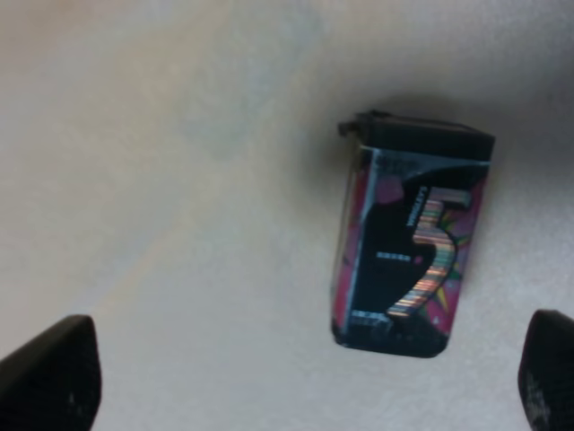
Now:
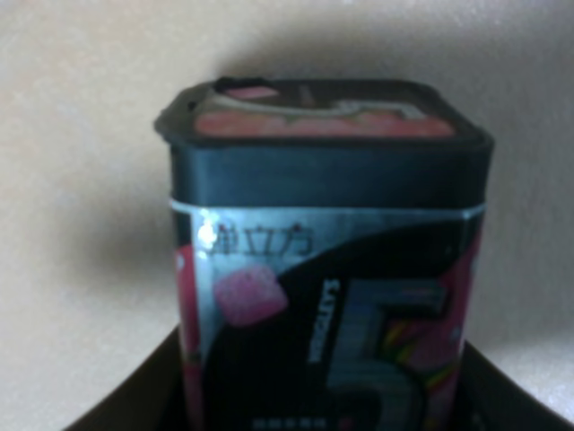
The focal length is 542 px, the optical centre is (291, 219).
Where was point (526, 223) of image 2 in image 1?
[530, 185]
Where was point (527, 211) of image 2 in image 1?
[530, 178]
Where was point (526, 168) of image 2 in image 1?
[527, 154]
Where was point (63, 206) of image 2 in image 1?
[284, 180]
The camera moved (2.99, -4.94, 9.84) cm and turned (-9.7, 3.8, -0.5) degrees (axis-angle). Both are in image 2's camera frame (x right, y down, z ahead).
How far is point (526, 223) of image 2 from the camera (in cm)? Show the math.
In image 1: (530, 185)
Lens distortion: small
Without the rotation = (530, 185) rotated by (9.7, -3.8, 0.5) degrees = (494, 95)
Disparity in y = 95 - 223 = -128 px
Pixels from centre = 95 - 219 = -124 px
Depth = (focal length * move down - pixels from centre * move ahead) / disparity = (542 * (-4.94) - (-124) * 9.84) / (-128) = (-2677.48 - (-1220.16)) / (-128) = -1457.32 / (-128) = 11.4 cm
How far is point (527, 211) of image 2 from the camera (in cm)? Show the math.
In image 1: (530, 178)
Lens distortion: small
Without the rotation = (530, 178) rotated by (9.7, -3.8, 0.5) degrees = (495, 88)
Disparity in y = 88 - 211 = -123 px
Pixels from centre = 88 - 219 = -131 px
Depth = (focal length * move down - pixels from centre * move ahead) / disparity = (542 * (-4.94) - (-131) * 9.84) / (-123) = (-2677.48 - (-1289.04)) / (-123) = -1388.44 / (-123) = 11.3 cm
